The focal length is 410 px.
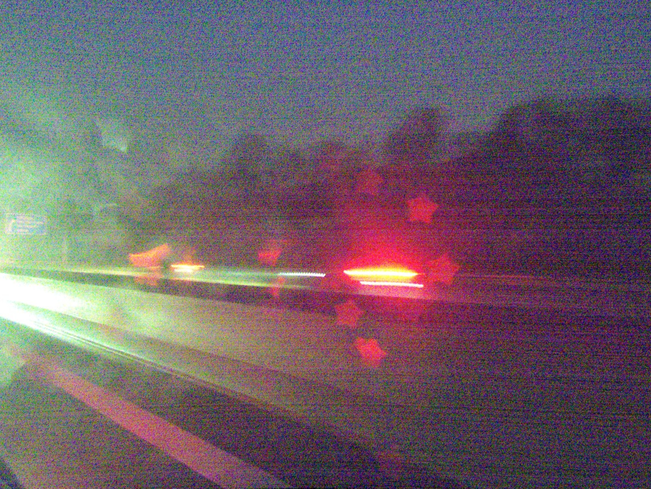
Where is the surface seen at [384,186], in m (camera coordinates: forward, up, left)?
(46.85, 6.45, -6.67)

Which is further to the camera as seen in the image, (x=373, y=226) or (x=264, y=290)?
(x=373, y=226)

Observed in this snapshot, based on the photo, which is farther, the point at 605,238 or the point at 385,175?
the point at 385,175

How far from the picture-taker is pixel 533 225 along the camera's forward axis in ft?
82.4

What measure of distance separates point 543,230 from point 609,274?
3.91m

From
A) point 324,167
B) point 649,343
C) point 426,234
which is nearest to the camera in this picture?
point 649,343

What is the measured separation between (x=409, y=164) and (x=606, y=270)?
24917 millimetres

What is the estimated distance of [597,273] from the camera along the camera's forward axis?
23.2 m

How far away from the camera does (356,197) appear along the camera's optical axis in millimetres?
46502

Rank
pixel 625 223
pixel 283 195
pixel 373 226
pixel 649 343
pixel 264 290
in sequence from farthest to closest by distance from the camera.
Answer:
pixel 283 195 → pixel 373 226 → pixel 625 223 → pixel 264 290 → pixel 649 343

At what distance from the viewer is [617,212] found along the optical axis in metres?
22.5

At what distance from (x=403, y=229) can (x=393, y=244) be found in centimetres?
136

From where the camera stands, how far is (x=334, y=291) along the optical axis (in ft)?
20.2

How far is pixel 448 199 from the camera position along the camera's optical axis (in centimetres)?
3267

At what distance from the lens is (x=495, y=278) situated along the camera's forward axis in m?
26.2

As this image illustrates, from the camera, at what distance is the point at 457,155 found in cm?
4167

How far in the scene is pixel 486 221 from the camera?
2677cm

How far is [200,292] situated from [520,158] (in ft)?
121

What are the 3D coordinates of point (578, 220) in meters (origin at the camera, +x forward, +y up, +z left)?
(23.62, 1.32, -14.07)

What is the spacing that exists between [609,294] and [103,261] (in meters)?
68.2

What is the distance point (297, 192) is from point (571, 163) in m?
32.1

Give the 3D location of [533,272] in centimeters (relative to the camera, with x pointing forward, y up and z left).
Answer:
(2509, -162, -1234)

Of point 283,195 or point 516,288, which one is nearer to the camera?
point 516,288
